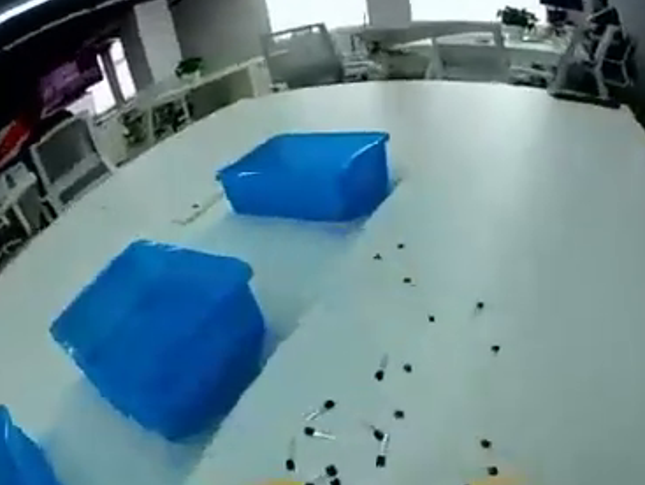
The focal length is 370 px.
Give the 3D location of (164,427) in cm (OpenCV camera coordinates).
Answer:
(-9.7, 10.2, 18.4)

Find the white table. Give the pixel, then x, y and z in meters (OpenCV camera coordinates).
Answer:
(579, 320), at (0.166, 0.044, 0.195)

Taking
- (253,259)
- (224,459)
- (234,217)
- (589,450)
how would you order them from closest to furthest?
(589,450), (224,459), (253,259), (234,217)

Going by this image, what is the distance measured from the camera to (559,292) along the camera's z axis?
21.9 cm

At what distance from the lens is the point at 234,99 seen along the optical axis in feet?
13.770

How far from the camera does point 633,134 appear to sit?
456mm

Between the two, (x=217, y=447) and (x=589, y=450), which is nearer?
(x=589, y=450)

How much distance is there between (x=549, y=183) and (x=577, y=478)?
1.034ft

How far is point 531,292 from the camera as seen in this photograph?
8.87 inches

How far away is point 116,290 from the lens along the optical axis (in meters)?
0.300

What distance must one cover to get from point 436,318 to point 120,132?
525.3 cm

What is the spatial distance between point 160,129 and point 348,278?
189.72 inches

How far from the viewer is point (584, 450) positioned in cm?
12.8

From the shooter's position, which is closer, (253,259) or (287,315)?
(287,315)

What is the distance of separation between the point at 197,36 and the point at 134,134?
1904 mm

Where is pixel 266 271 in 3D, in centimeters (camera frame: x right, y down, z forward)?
(-4.8, 2.4, 31.6)

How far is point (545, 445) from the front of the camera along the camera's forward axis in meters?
0.138

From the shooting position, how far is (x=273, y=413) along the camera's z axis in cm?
19.7
